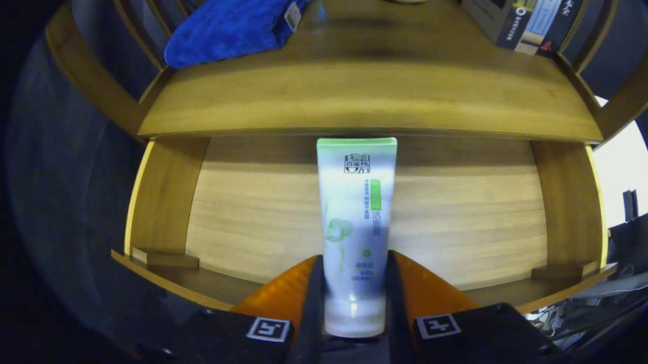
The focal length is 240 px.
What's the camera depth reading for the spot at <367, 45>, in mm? The camera depth at the spot at <367, 45> is 217 mm.
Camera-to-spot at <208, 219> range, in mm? The spot at <208, 219> appears at a camera distance of 312 mm.
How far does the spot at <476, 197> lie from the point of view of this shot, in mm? The camera depth at the spot at <476, 197> is 267 mm.
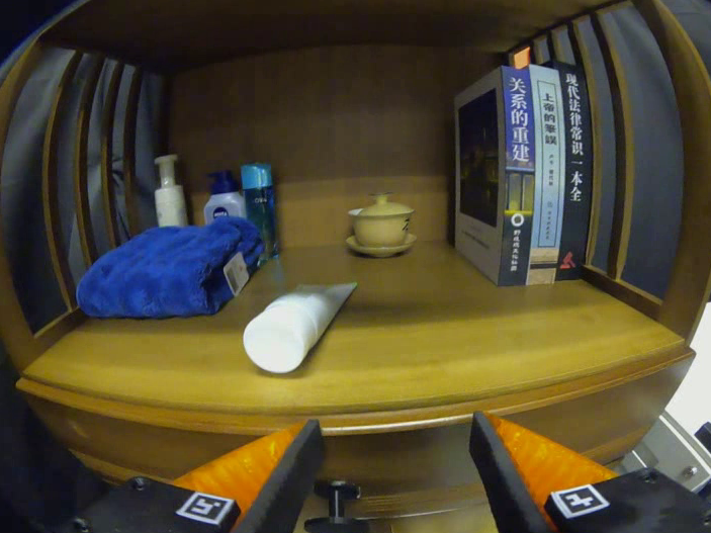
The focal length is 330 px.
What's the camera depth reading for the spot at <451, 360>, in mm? The camera depth at the spot at <451, 360> is 191 mm.
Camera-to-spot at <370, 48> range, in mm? The spot at <370, 48> appears at a camera distance of 388 mm.
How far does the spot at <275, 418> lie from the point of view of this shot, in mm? The camera depth at the spot at <275, 418> is 158 mm.
